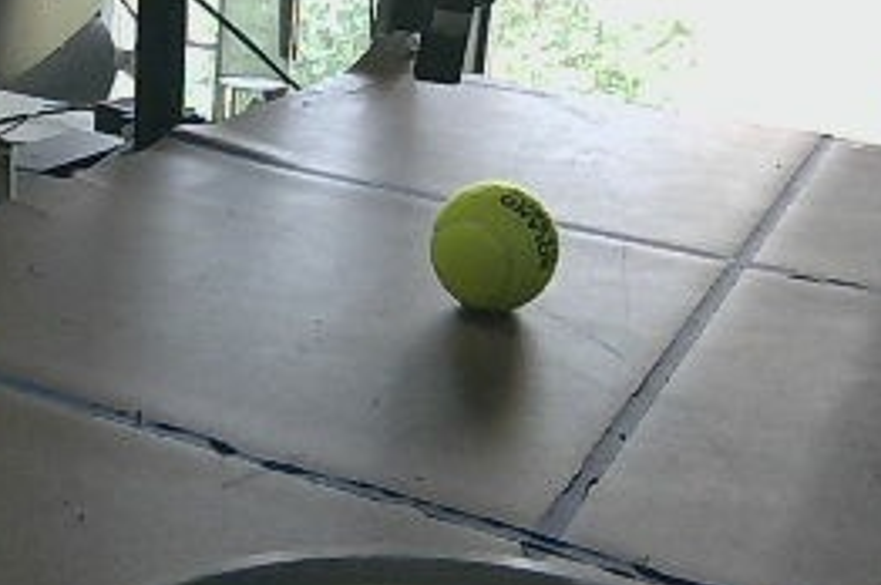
1. Tell me if the tennis ball located at (495, 237) would slide into a 5 centimeters opening without touching the sides.
[A] Yes
[B] No
[B] No
